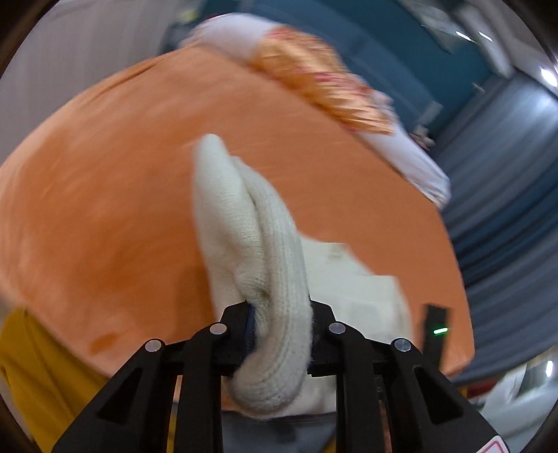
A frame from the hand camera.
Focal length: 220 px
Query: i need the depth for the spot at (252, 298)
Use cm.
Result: It's 9.5 centimetres away.
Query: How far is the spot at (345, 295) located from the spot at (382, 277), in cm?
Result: roughly 13.4 centimetres
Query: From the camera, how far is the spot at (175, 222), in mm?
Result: Around 269 millimetres.
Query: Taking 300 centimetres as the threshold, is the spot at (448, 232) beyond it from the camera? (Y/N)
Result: N
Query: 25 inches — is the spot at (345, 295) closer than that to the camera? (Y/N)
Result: Y
